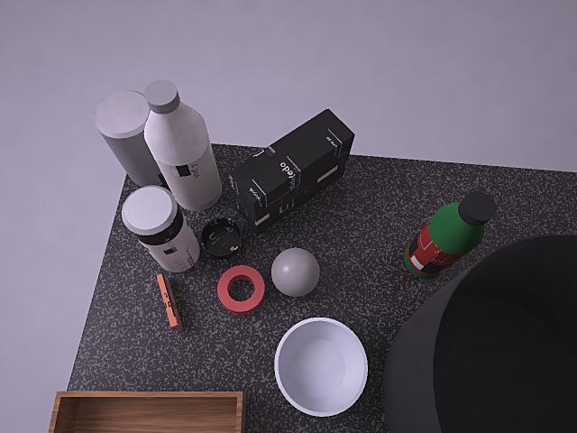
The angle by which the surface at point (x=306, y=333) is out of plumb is 24 deg.
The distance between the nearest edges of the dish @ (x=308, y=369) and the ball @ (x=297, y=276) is 31 millimetres.
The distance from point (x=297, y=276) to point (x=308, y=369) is 106 millimetres.
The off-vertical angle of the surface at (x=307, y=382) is 90 deg.
